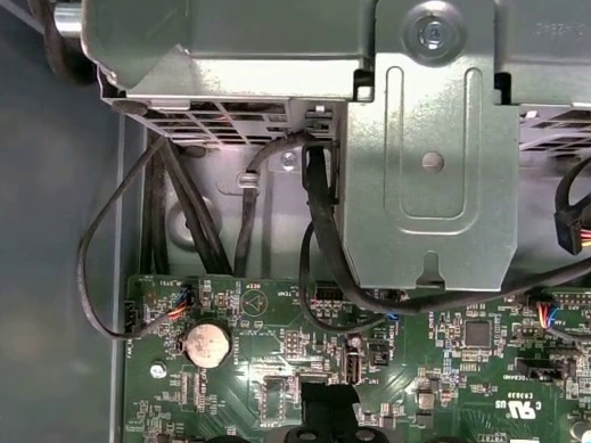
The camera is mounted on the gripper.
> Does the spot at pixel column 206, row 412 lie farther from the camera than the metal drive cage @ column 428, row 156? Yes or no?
yes
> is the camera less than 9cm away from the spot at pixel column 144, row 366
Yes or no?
no
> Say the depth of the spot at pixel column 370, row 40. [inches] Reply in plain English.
Looking through the camera, the spot at pixel column 370, row 40 is about 5.0in away.
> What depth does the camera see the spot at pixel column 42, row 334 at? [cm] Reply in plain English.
The spot at pixel column 42, row 334 has a depth from the camera of 15.0cm.
